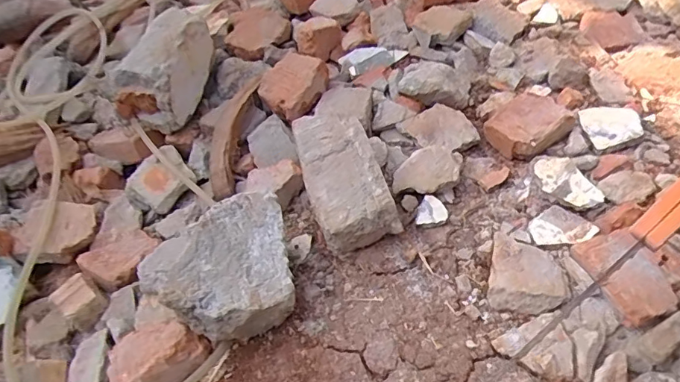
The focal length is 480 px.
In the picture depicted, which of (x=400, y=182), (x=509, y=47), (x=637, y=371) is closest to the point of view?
(x=637, y=371)

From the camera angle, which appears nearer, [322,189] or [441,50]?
[322,189]

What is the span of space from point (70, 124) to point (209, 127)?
23.4 cm

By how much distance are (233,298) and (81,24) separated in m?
0.644

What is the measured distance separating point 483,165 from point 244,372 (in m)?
0.408

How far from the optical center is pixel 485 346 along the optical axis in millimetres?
484

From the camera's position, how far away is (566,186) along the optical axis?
1.896 ft

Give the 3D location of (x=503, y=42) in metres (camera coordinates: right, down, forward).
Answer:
(0.267, -0.240, 0.774)

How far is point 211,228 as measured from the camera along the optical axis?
0.518m

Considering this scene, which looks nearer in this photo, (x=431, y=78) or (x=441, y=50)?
(x=431, y=78)

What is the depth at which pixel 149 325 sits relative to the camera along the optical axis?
530mm

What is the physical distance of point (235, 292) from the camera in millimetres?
480

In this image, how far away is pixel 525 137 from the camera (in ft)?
2.040

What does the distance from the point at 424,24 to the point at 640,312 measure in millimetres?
567

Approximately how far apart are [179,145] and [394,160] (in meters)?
0.329

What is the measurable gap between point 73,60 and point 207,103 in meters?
0.266

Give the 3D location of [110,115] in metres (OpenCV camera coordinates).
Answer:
(-0.381, -0.125, 0.811)

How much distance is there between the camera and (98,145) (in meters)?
0.754

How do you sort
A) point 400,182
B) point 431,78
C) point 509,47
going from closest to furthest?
point 400,182 < point 431,78 < point 509,47

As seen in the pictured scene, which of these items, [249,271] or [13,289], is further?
[13,289]

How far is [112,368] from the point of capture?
19.82 inches

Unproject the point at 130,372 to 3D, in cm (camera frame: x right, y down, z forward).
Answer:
(-21.6, 18.8, 49.1)

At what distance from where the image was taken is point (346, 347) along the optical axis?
0.508 meters
